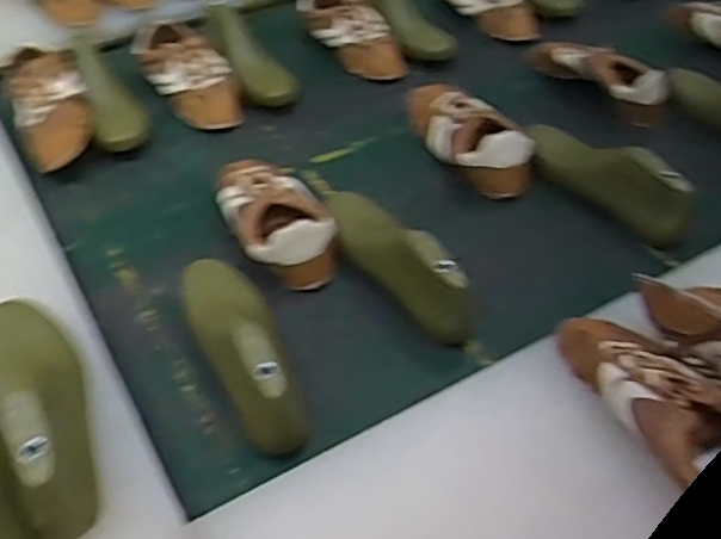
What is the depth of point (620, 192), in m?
0.89
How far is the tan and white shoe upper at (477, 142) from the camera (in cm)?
99.8
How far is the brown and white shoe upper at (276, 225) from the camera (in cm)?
87.3
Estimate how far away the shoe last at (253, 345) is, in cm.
72.3
